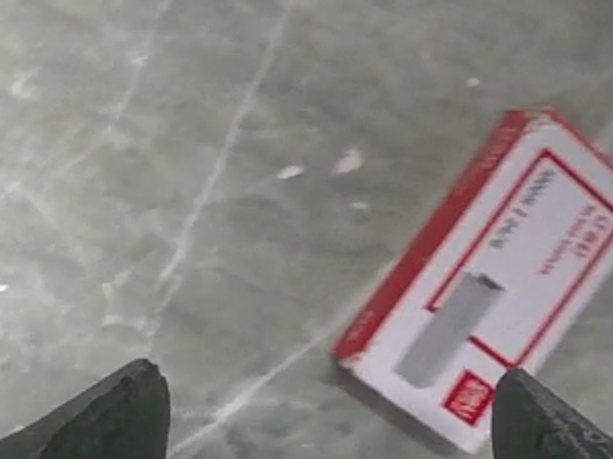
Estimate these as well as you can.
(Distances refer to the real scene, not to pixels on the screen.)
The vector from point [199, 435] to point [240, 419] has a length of 1.0 centimetres.
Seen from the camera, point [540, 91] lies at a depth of 20.2 centimetres.
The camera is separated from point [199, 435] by 19.8 centimetres.
